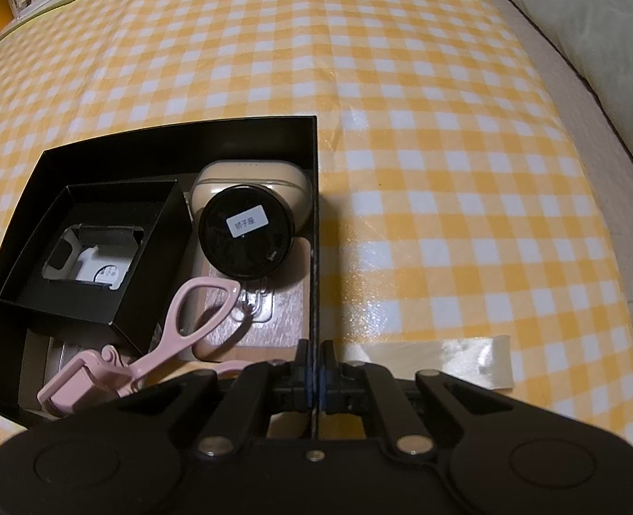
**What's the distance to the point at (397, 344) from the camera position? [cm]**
18.1 centimetres

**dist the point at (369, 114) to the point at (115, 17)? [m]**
0.410 metres

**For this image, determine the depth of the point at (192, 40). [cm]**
30.4 centimetres

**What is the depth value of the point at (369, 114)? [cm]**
25.6 centimetres

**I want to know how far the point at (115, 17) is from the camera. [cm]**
33.2 centimetres

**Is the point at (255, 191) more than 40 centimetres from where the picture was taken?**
Nope

